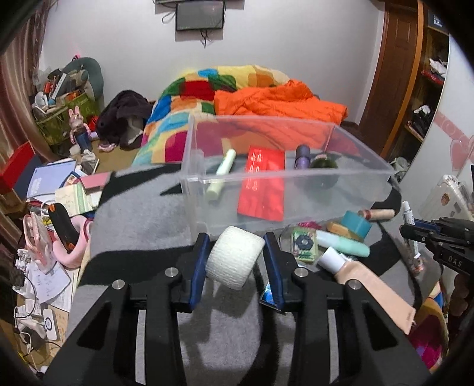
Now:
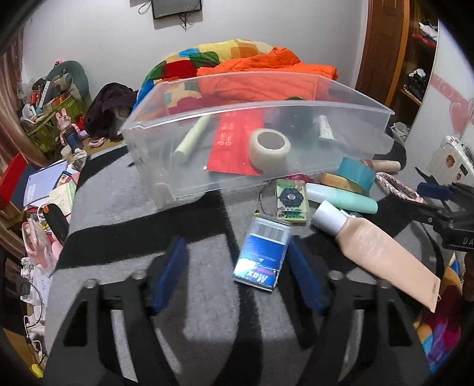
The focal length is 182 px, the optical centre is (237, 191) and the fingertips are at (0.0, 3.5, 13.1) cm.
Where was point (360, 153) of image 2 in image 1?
[362, 201]
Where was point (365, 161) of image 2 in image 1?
[365, 211]
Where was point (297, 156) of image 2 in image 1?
[310, 205]
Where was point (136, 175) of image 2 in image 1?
[169, 206]
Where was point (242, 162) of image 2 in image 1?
[265, 208]
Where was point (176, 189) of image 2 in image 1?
[210, 226]
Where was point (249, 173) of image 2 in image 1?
[271, 218]
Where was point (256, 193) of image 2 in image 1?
[277, 236]
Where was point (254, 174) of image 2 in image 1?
[275, 220]
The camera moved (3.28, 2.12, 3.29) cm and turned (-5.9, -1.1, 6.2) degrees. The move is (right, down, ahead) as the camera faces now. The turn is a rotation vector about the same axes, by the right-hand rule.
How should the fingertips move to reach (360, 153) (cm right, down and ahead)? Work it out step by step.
Same point in image 1: (362, 201)
Lens distortion: too large to triangulate
Depth ≈ 17.0 cm
Right of the camera ≈ 14.1 cm
Down from the camera ≈ -4.3 cm
Offset = (right, down, depth) - fingertips = (14.1, -4.3, 17.0) - (0.0, 3.5, 13.1) = (14.1, -7.8, 3.9) cm
Between the fingers? no
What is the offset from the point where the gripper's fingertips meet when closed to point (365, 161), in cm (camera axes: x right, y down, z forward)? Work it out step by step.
Same point in image 1: (365, 211)
Lens distortion: too large to triangulate
Depth ≈ 16.7 cm
Right of the camera ≈ 14.5 cm
Down from the camera ≈ -3.5 cm
Offset = (right, down, depth) - fingertips = (14.5, -3.5, 16.7) - (0.0, 3.5, 13.1) = (14.5, -7.0, 3.6) cm
Between the fingers? no
